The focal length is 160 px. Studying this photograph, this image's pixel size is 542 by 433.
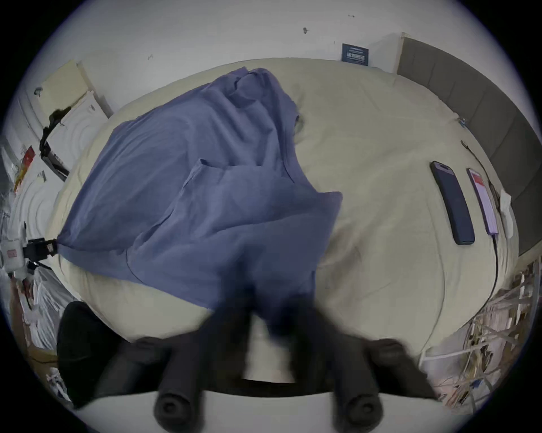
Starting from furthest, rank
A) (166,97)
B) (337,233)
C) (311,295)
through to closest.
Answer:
1. (166,97)
2. (337,233)
3. (311,295)

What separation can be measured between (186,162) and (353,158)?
0.234m

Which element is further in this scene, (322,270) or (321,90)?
(321,90)

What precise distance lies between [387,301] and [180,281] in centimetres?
20.0

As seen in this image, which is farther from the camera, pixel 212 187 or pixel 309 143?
pixel 309 143

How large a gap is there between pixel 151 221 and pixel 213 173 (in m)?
0.105

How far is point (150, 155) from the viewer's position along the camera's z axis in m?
0.227

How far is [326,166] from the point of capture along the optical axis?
181 millimetres

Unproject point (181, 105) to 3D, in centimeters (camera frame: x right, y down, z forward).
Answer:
(-22.4, -28.0, 29.6)

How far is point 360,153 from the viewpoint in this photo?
0.615ft

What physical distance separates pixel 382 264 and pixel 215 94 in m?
0.393

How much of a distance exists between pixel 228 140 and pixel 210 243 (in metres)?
0.152

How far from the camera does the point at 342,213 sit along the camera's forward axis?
15.4 cm

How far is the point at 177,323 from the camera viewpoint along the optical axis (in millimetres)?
119

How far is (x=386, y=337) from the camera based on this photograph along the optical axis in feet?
0.317

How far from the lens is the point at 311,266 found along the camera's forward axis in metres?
0.124

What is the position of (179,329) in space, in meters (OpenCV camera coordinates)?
(-0.091, 0.112, 0.116)

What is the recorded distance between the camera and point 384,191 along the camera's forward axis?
161mm

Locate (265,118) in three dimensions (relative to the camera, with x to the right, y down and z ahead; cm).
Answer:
(-0.8, -14.8, 21.3)

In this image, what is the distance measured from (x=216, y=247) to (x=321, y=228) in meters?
0.095

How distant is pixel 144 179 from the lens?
0.202m

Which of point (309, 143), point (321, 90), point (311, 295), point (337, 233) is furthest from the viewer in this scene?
point (321, 90)

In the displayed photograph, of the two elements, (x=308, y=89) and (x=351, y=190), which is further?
(x=308, y=89)
